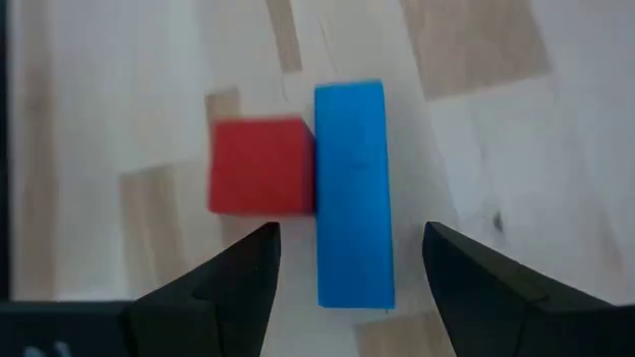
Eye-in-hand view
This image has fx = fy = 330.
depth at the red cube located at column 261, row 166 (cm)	10
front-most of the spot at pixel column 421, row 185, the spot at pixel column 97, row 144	spot at pixel column 421, row 185
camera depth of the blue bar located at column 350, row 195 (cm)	11
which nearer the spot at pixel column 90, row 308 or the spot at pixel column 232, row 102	spot at pixel column 90, row 308
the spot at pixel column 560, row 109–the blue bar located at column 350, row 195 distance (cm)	8
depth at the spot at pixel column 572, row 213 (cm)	11
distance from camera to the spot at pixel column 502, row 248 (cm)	11
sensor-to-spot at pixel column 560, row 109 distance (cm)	11
